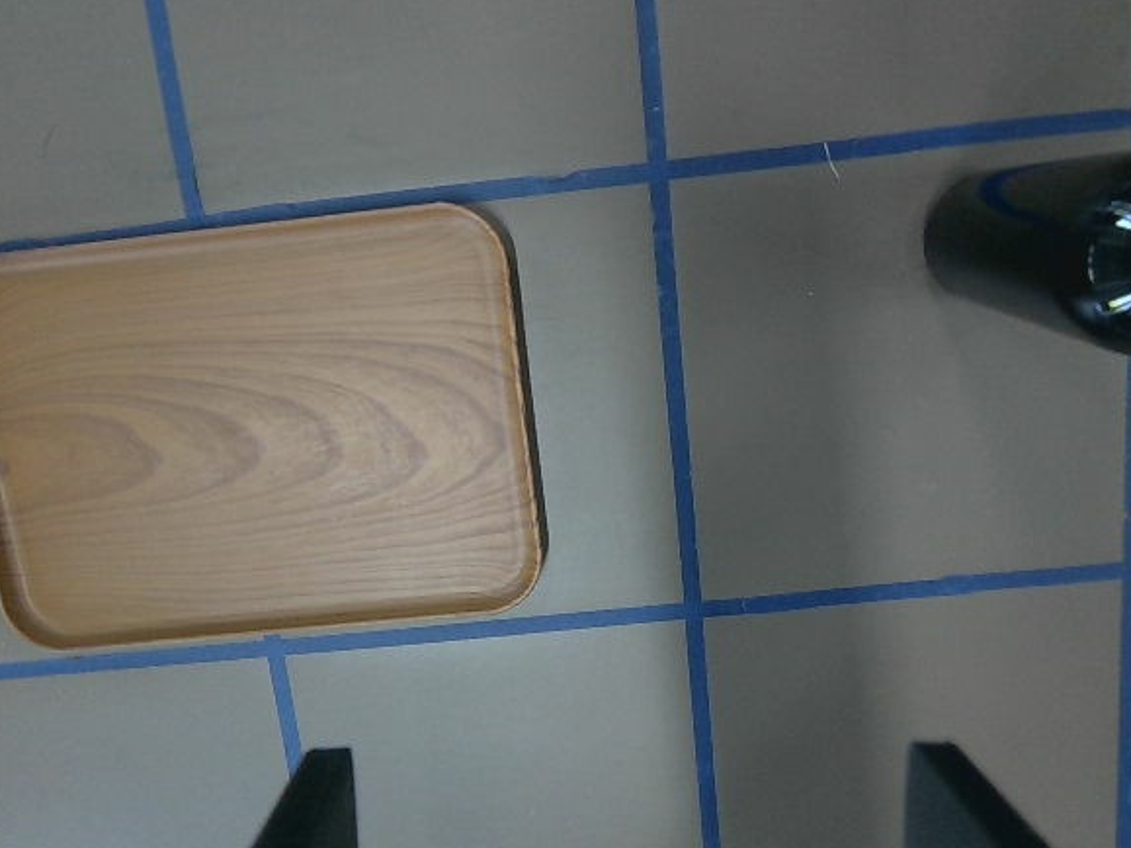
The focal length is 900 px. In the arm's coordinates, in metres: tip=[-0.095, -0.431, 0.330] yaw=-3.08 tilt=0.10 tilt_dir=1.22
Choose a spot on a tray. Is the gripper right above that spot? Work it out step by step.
Tray: at (251, 428)
Where the gripper would land: (603, 425)
Error right in the picture ≈ -0.192 m
Error up in the picture ≈ -0.001 m
Picture right, in the arm's axes = (cos(yaw), sin(yaw)) = (cos(-3.08), sin(-3.08)) = (-0.998, -0.062)
Picture up, in the arm's axes = (-sin(yaw), cos(yaw)) = (0.062, -0.998)
Move = error right × picture right + error up × picture up = -0.192 × (-0.998, -0.062) + (-0.001) × (0.062, -0.998) = (0.192, 0.013) m
New position = tip + move = (-0.095, -0.431) + (0.192, 0.013) = (0.097, -0.418) m
Distance to move = √(0.192² + 0.013²) = 0.192 m
Lined up (within 0.02 m)? 0.192 ≥ 0.02, so no
